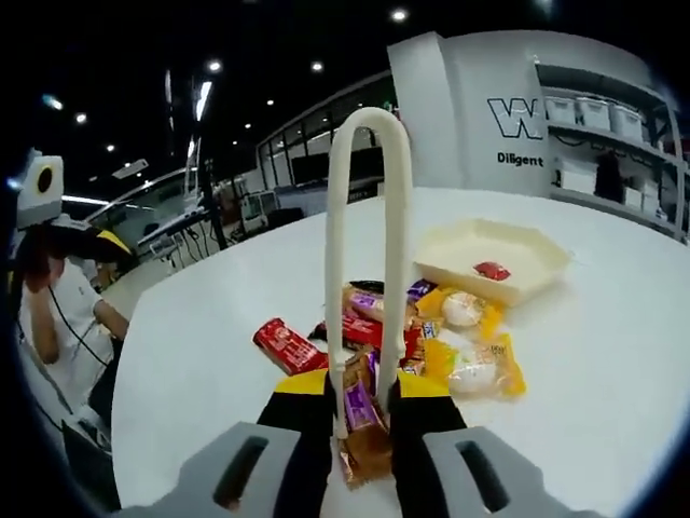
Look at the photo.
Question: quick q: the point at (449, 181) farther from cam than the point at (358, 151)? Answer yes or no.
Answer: no

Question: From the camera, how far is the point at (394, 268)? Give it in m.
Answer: 0.07

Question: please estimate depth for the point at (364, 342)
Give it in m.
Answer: 0.17

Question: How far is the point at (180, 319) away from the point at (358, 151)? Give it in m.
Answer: 3.77

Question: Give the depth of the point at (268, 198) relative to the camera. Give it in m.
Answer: 4.66

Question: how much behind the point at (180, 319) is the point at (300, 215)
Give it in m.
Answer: 2.28

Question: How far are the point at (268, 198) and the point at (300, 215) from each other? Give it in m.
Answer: 2.70

